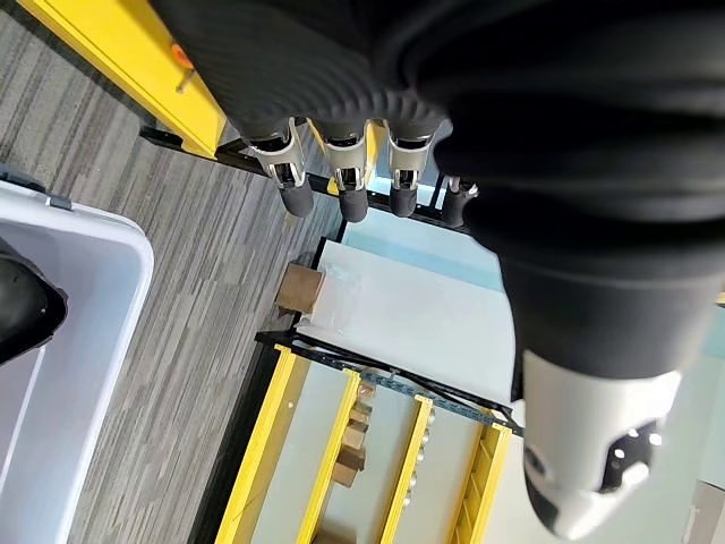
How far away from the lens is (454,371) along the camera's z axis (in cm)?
154.8

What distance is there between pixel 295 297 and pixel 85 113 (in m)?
0.951

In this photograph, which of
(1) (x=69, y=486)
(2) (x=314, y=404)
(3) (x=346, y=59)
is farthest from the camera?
(2) (x=314, y=404)

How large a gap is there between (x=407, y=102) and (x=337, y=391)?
1.644m

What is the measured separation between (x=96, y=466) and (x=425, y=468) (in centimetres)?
119.9

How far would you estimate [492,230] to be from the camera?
0.202ft

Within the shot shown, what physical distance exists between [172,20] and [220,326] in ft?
3.892

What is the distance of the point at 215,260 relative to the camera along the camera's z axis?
101.1 centimetres

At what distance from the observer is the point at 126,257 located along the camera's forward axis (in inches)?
12.68

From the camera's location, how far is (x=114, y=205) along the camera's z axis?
0.679m

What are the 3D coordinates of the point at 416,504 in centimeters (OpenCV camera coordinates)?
(20.0, 92.7, 155.3)

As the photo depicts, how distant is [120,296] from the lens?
330 mm

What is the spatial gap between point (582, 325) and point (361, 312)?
1.575m

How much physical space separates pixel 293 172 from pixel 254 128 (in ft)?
0.149

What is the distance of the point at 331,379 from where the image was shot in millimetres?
1644

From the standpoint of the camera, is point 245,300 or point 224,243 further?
point 245,300

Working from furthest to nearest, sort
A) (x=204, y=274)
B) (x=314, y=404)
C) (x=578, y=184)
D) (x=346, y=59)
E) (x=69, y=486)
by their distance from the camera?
(x=314, y=404)
(x=204, y=274)
(x=69, y=486)
(x=346, y=59)
(x=578, y=184)

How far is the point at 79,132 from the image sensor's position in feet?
1.874

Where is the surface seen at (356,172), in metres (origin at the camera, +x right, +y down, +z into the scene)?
(-0.007, -0.057, 0.168)

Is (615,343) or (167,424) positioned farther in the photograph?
(167,424)

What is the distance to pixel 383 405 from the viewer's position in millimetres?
1587

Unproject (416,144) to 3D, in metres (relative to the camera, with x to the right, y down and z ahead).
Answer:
(0.018, -0.059, 0.141)

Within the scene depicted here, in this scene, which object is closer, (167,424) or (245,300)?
(167,424)
